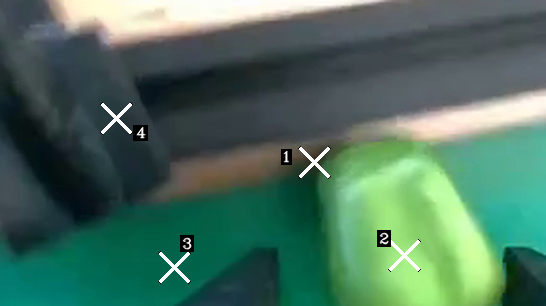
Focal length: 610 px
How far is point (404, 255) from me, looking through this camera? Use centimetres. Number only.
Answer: 9.5
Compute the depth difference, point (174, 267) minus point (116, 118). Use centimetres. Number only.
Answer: 2.2
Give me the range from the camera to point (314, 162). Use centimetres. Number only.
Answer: 11.8
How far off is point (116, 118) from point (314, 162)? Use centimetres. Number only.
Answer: 3.8
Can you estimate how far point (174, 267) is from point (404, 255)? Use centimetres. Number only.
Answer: 4.7
